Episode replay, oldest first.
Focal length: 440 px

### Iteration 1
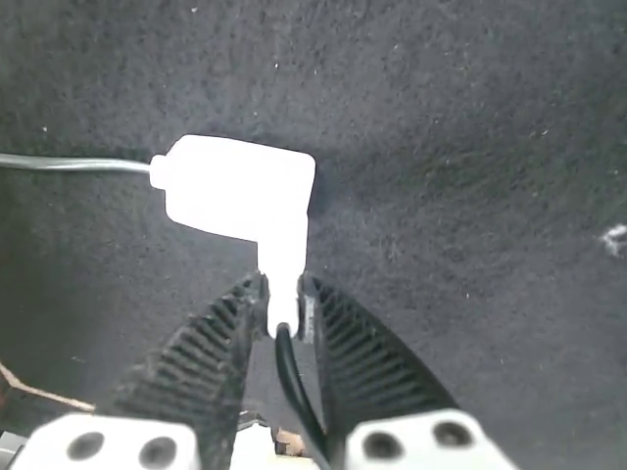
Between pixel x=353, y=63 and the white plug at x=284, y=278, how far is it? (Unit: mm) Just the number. 70
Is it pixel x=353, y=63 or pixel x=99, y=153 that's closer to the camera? pixel x=353, y=63
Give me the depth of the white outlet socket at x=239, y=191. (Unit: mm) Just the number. 144
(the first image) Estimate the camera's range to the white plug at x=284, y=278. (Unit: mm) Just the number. 138

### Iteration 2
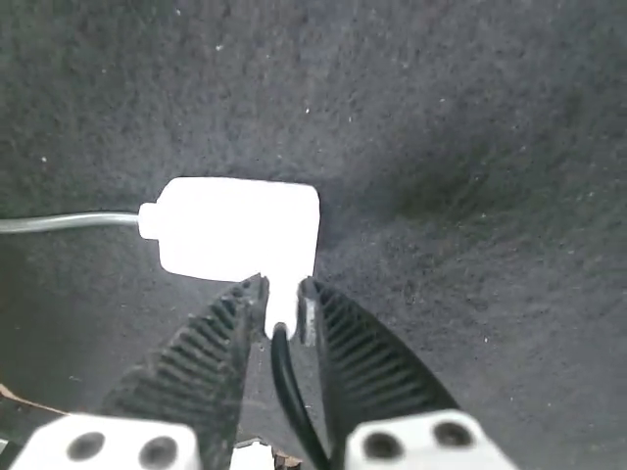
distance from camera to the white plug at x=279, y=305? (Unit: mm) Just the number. 132
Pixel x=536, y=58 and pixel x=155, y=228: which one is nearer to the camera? pixel x=536, y=58
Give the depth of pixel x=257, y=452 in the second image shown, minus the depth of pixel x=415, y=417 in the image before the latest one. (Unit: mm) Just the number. 158
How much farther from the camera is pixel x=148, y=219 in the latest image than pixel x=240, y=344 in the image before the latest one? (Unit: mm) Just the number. 37

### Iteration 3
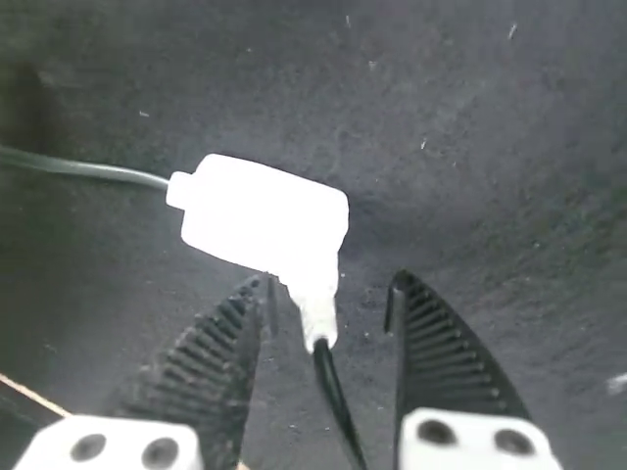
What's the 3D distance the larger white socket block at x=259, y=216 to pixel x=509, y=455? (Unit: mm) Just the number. 94
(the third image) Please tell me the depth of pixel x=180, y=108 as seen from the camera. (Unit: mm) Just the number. 137
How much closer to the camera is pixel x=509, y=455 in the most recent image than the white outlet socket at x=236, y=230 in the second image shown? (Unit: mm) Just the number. 68
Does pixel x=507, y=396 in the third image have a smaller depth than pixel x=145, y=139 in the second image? yes
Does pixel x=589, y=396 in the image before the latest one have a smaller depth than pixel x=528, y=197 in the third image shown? no
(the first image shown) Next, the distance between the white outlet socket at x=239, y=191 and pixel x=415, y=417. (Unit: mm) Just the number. 90
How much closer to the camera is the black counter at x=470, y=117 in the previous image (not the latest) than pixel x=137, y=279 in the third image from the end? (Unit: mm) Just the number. 66
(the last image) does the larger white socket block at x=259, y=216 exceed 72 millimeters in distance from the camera yes
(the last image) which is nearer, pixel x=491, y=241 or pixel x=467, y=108 pixel x=467, y=108
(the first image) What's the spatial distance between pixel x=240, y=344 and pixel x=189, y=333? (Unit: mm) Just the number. 12
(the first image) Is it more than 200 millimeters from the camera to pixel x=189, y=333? no
